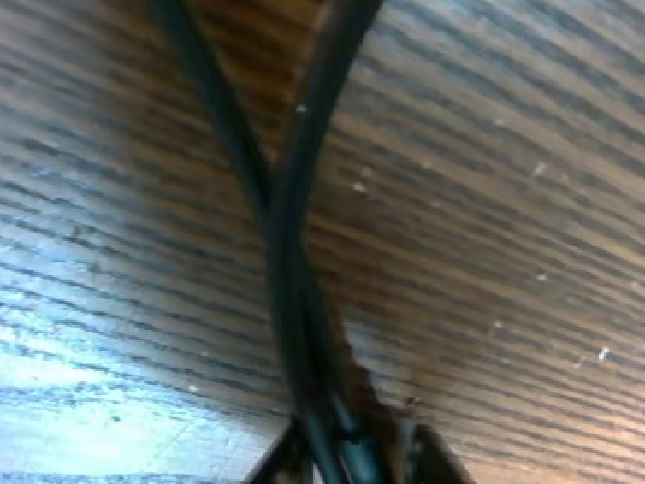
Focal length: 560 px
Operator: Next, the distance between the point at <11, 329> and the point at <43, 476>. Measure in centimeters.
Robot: 3 cm
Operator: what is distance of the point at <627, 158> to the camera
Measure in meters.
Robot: 0.08 m
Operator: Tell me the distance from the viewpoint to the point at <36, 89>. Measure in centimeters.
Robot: 7 cm
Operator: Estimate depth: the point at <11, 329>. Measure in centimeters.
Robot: 8 cm
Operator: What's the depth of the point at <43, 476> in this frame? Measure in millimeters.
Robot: 93 mm
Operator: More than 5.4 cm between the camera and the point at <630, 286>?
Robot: yes
